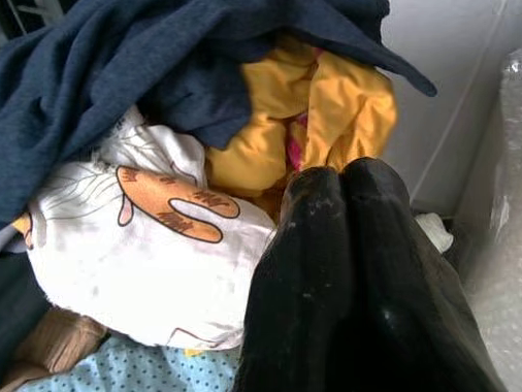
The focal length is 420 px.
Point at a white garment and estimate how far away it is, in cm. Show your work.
Location: (141, 251)
Opposite edges: (110, 327), (195, 139)
Size in pixels = √((195 - 110)² + (327 - 139)²) = 206 px
True size ≈ 11.2 cm
Depth = focal length · true size / size in pixels = 420 · 11.2 / 206 = 22.8 cm
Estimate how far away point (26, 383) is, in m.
0.226
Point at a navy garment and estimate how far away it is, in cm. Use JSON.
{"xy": [158, 36], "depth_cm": 21.3}
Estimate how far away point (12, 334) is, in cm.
23.6
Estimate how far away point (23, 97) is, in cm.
22.6
